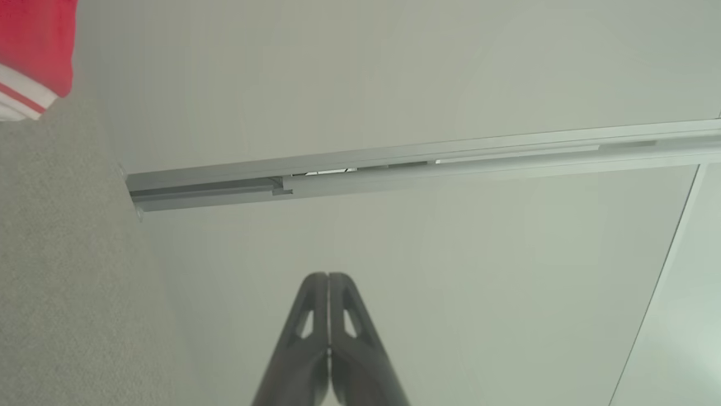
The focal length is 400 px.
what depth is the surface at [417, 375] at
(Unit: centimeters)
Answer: 87
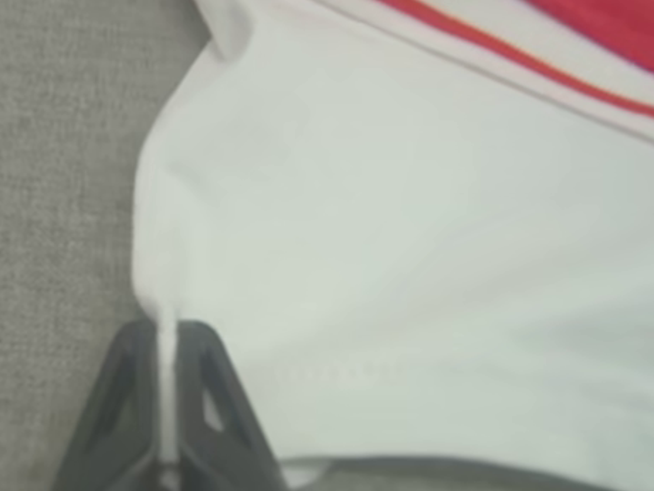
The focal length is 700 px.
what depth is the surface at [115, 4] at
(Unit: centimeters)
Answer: 14
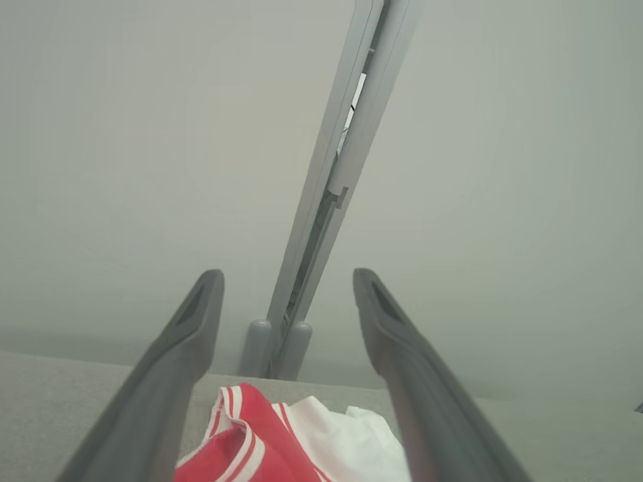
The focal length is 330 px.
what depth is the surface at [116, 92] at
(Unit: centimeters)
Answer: 37
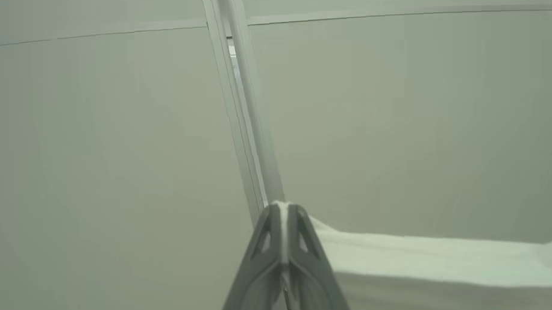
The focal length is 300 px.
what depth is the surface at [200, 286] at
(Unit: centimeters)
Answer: 52
